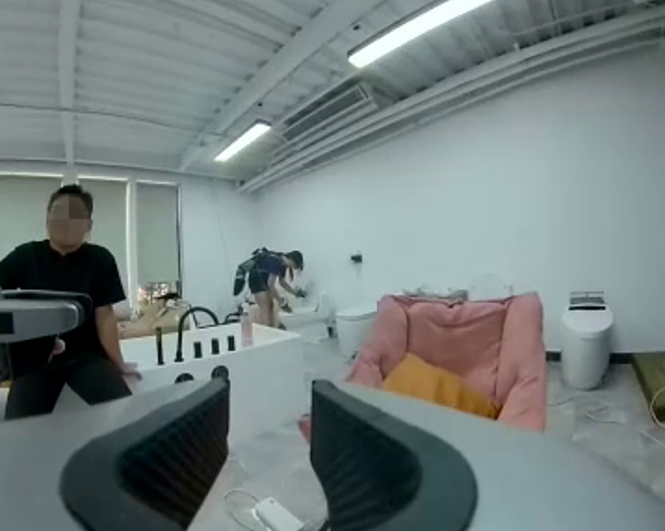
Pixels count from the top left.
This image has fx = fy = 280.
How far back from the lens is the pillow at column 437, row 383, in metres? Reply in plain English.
Approximately 0.9 m.
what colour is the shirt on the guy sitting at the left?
black
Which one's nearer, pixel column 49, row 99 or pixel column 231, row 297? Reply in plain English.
Pretty sure it's pixel column 49, row 99.
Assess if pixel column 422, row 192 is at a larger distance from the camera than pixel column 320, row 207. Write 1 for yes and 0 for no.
0
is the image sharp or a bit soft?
It's a bit soft, with fine detail in the background blurred.
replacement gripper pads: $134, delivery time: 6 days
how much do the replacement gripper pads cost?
$134
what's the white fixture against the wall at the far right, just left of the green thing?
It's a toilet.
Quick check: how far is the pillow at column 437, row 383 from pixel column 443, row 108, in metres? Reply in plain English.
The distance is about 2.8 m.
